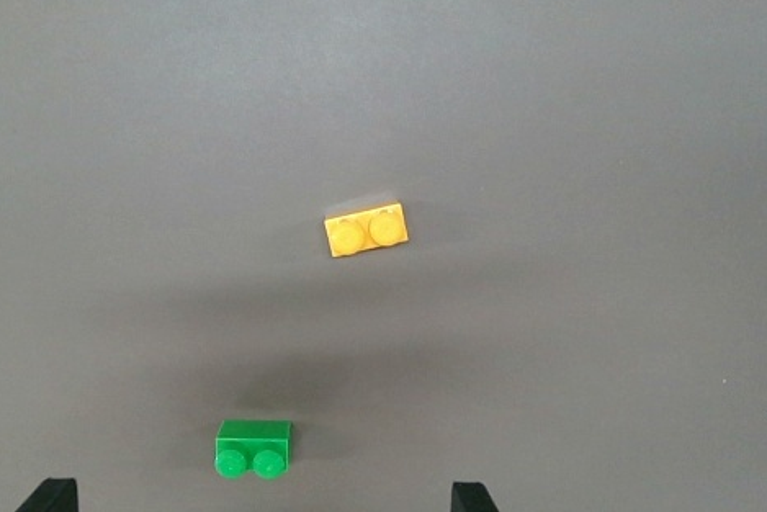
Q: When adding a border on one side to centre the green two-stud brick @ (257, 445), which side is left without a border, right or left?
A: right
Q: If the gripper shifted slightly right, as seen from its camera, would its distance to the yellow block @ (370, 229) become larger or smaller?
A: smaller
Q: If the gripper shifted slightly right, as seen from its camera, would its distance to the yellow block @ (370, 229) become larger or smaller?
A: smaller
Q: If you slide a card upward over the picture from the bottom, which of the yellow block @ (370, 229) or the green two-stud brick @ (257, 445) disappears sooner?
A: the green two-stud brick
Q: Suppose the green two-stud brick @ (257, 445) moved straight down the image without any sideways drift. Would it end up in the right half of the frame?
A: no
